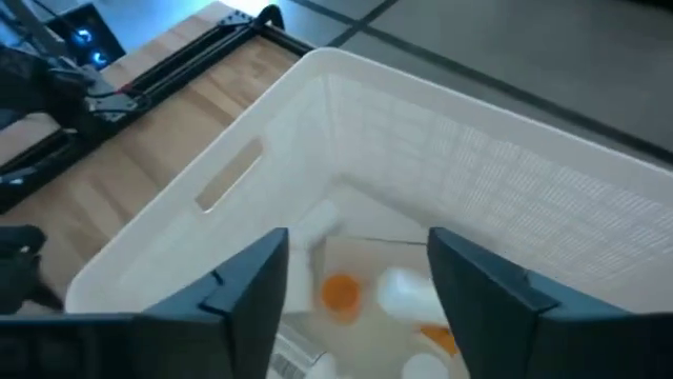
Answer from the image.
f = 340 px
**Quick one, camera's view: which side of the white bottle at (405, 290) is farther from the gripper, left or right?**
right

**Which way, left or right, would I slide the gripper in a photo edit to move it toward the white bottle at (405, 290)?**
right

